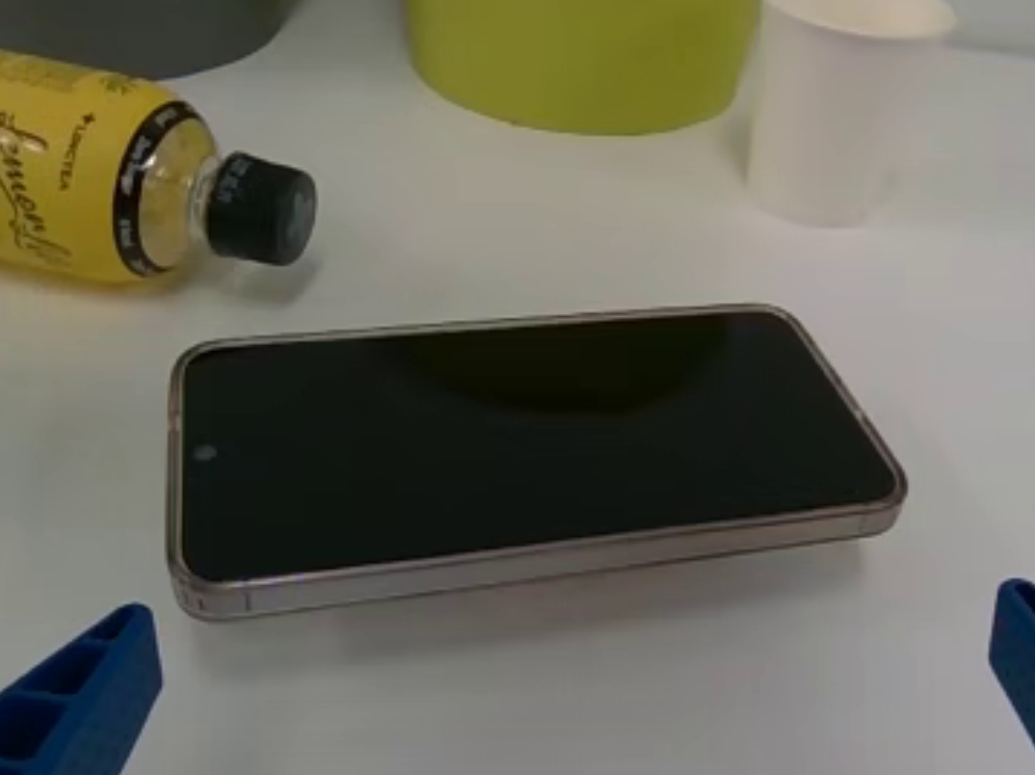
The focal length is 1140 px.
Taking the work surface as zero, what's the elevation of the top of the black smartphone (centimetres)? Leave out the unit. 3.9
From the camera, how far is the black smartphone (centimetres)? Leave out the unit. 24.6
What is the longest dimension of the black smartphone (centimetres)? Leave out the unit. 16.2
